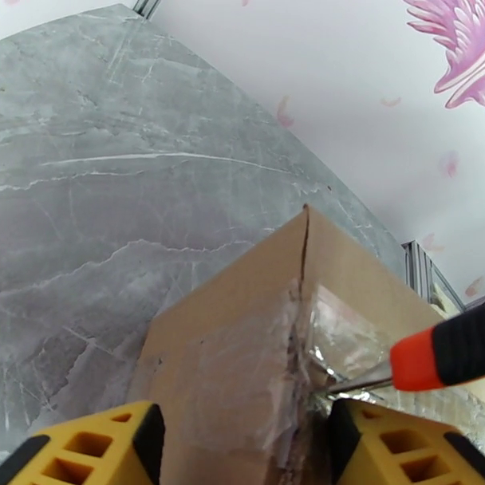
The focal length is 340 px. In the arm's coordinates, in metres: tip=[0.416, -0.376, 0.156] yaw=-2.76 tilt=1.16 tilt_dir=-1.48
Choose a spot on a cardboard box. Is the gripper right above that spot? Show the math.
Cardboard box: at (232, 350)
Where the gripper would land: (256, 414)
Offset right in the image: about -0.002 m
Offset up in the image: about 0.022 m
Image right, in the arm's axes = (cos(yaw), sin(yaw)) = (cos(-2.76), sin(-2.76)) = (-0.928, -0.372)
Image up, in the arm's axes = (-sin(yaw), cos(yaw)) = (0.372, -0.928)
Move = offset right * image right + offset up * image up = -0.002 * (-0.928, -0.372) + 0.022 * (0.372, -0.928) = (0.010, -0.020) m
New position = tip + move = (0.416, -0.376) + (0.010, -0.020) = (0.426, -0.396) m
Length of the move = sqrt(0.010^2 + (-0.020)^2) = 0.022 m
Lined up (within 0.02 m)? 0.022 >= 0.02, so no
